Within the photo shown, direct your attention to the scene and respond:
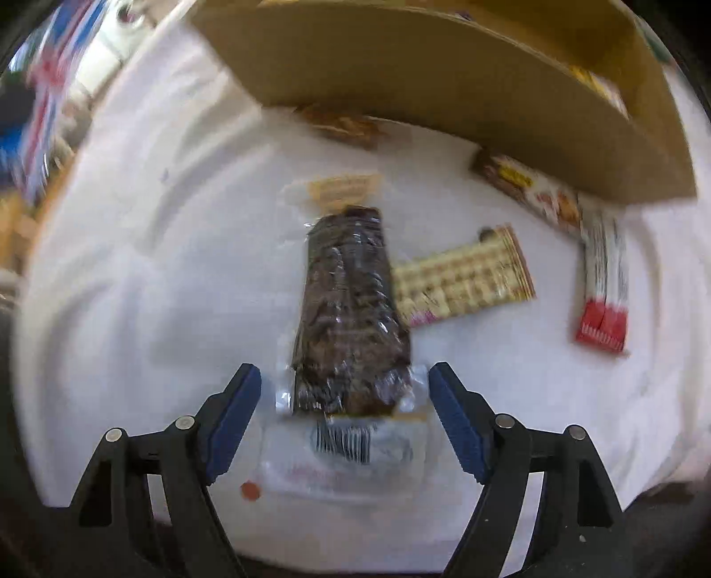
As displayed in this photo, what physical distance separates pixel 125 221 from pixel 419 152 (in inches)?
7.93

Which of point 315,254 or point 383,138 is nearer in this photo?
point 315,254

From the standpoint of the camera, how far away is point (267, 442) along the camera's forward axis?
114 millimetres

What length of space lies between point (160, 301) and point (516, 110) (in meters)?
0.219

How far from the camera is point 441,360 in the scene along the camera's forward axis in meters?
0.119

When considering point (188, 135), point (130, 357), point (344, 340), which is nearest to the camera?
point (344, 340)

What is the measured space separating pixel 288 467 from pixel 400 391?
0.067 meters

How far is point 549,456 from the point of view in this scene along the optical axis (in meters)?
0.052

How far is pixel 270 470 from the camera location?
111 mm

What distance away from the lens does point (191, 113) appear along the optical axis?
151mm

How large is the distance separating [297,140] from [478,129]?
11.0 centimetres

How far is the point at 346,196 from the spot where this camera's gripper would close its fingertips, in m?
0.086

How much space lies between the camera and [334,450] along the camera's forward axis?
10.9 centimetres

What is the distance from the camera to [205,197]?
0.463ft

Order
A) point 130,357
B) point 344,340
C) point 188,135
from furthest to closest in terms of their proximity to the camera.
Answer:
1. point 188,135
2. point 130,357
3. point 344,340

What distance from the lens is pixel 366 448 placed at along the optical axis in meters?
0.108

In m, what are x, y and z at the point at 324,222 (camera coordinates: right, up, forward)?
(-0.009, 0.033, 0.122)

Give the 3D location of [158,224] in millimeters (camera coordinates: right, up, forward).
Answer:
(-118, 45, 141)

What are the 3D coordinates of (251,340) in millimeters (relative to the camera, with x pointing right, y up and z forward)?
(-45, -21, 125)

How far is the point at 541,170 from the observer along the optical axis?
0.441 feet

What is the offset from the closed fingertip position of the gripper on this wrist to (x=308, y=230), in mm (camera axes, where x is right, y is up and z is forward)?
(-19, 69, 6)

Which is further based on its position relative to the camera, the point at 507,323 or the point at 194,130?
the point at 194,130

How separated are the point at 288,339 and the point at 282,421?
40mm

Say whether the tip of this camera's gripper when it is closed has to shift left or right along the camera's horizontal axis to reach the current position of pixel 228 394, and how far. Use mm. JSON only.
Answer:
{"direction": "left", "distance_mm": 42}

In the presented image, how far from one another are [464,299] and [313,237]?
0.243ft

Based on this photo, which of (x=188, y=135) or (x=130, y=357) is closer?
(x=130, y=357)

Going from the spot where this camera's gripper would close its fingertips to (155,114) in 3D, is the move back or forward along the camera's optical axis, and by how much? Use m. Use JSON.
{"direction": "forward", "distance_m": 0.025}
